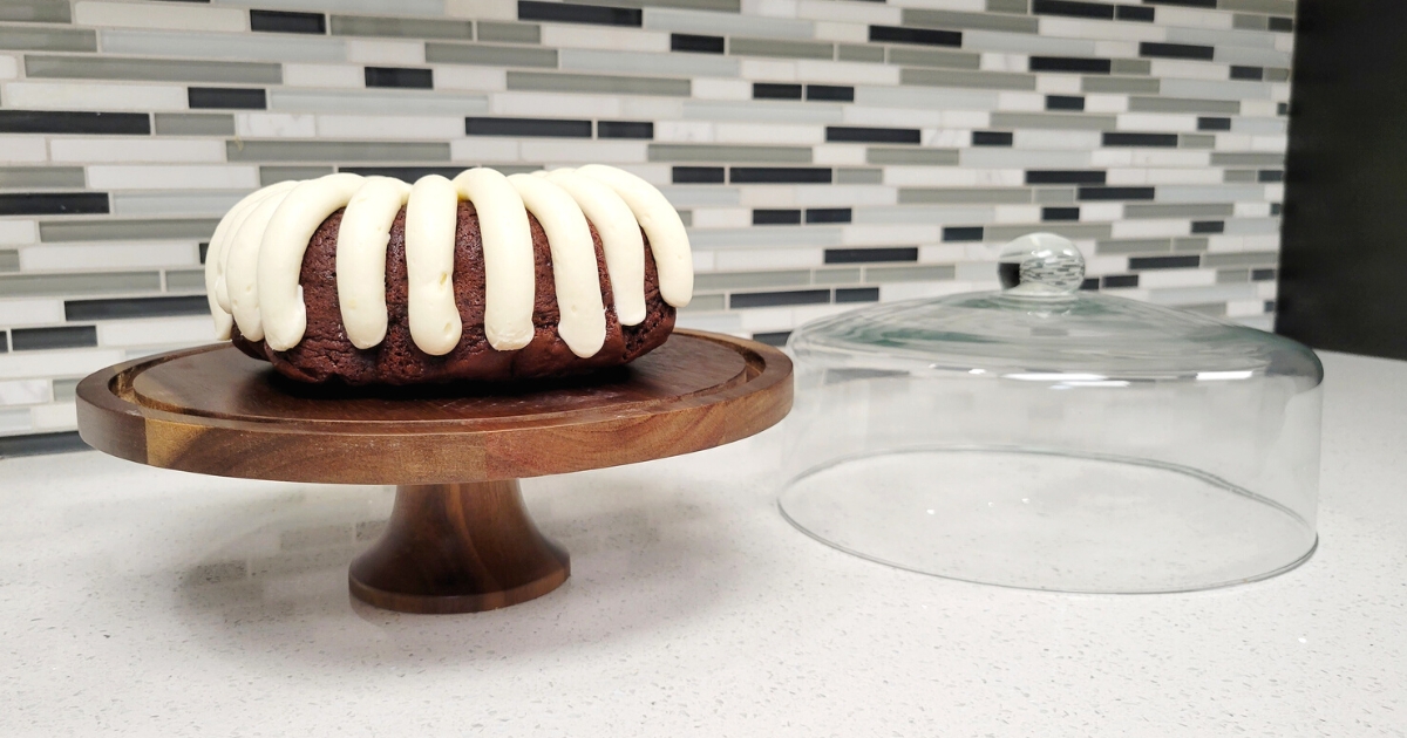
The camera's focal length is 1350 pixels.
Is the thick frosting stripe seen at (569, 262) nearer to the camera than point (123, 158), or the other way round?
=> thick frosting stripe seen at (569, 262)
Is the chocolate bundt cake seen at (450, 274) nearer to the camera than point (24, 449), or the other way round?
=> chocolate bundt cake seen at (450, 274)
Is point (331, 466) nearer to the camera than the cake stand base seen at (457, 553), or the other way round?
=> point (331, 466)
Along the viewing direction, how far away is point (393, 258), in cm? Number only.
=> 55.4
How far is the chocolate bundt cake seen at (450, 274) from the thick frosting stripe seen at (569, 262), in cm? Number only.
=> 4.9
